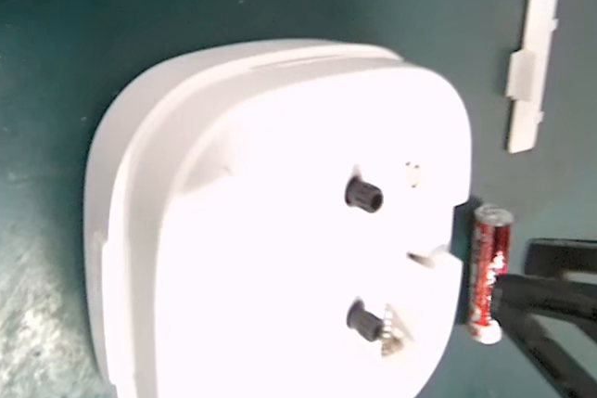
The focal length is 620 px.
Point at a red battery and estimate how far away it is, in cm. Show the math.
Position in the image: (494, 219)
Endpoints: (480, 341), (494, 205)
Span in the image = √((494 - 480)² + (341 - 205)²) = 137 px
Actual span ≈ 5.0 cm
Depth = focal length · actual span / span in the image = 620 · 5.0 / 137 = 22.6 cm
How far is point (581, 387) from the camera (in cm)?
19.3
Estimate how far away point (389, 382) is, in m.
0.153
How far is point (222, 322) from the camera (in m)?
0.119
